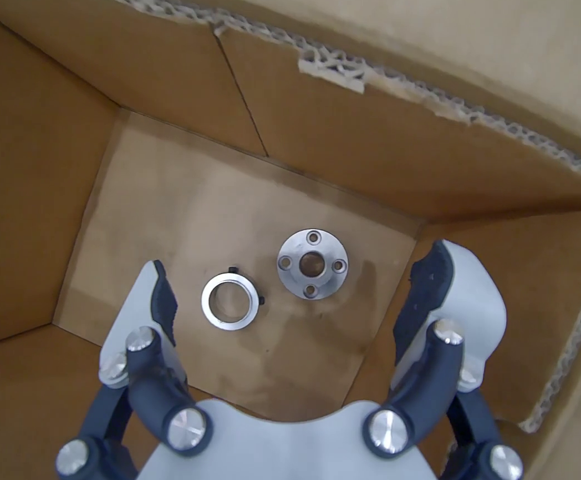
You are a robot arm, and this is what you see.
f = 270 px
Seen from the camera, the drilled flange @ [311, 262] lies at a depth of 20.9 cm.
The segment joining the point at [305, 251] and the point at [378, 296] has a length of 8.0 cm.
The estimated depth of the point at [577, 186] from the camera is 8.0 cm.
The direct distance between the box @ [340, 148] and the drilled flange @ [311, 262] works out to 9.5 cm.
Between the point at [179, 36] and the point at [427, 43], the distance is 8.3 cm.
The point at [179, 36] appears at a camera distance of 9.4 cm.
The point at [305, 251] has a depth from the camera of 20.4 cm.
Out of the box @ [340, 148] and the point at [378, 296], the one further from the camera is the point at [378, 296].
